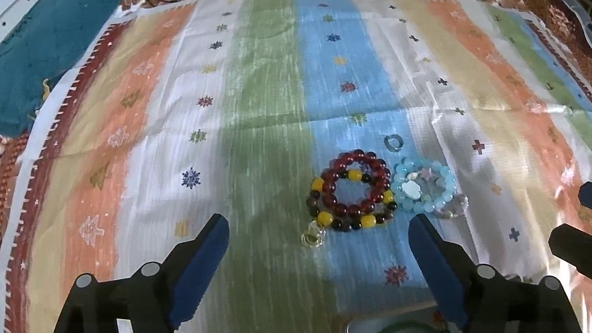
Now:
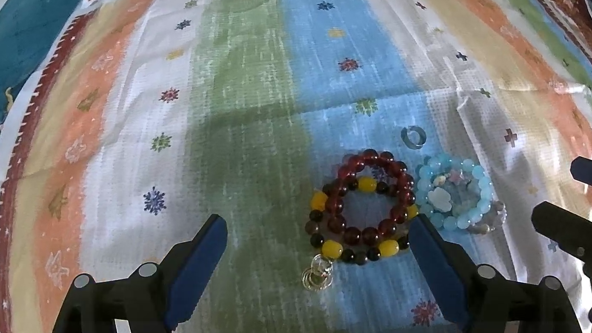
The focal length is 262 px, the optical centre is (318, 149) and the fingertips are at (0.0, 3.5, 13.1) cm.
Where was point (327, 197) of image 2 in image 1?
[324, 181]
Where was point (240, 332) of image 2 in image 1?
[250, 275]
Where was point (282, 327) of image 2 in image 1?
[283, 273]
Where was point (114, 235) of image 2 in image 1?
[153, 203]
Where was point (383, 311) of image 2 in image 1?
[361, 269]
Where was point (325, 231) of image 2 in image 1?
[321, 205]
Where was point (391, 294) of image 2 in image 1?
[368, 256]
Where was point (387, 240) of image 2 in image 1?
[367, 215]
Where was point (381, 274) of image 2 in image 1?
[361, 240]
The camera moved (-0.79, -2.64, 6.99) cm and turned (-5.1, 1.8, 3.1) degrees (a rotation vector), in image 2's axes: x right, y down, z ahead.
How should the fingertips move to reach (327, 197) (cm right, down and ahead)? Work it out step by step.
In image 1: (324, 181)
Lens distortion: small
Corrected for the turn = (324, 181) rotated by (5.1, -1.8, -3.1) degrees = (317, 157)
Disparity in y = 157 − 197 = -40 px
Pixels from centre = 157 − 149 = 8 px
Depth = (focal length × move down − pixels from centre × move ahead) ÷ disparity = (262 × (-2.64) − 8 × 6.99) ÷ (-40) = (-691.68 − 55.92) ÷ (-40) = -747.6 ÷ (-40) = 18.7 cm
Right of the camera = (x − centre x) × depth ÷ focal length = (327 − 318) × 18.7 ÷ 262 = 0.6 cm
Down from the camera = (y − centre y) × depth ÷ focal length = (197 − 149) × 18.7 ÷ 262 = 3.4 cm
Offset = (right, down, depth) − fingertips = (0.6, 3.4, 18.7) − (0.0, 3.5, 13.1) = (0.6, -0.1, 5.6) cm
Is that point where the fingertips would close? no
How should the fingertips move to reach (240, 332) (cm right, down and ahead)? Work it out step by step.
In image 1: (250, 275)
Lens distortion: too large to triangulate
Estimated depth ≈ 13.5 cm
Right of the camera ≈ -5.1 cm
Down from the camera ≈ 11.9 cm
Offset = (right, down, depth) − fingertips = (-5.1, 11.9, 13.5) − (0.0, 3.5, 13.1) = (-5.1, 8.4, 0.4) cm
Is that point where the fingertips would close? no
